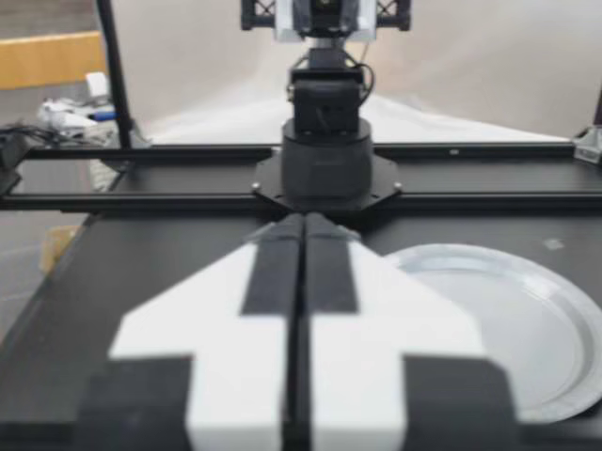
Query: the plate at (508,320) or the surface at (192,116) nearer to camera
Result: plate at (508,320)
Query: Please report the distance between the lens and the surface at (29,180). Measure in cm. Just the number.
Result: 90.2
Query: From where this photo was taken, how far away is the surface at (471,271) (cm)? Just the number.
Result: 65.7
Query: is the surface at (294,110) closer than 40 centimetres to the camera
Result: no
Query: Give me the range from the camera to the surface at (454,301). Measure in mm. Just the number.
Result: 614
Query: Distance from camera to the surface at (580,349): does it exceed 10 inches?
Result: yes
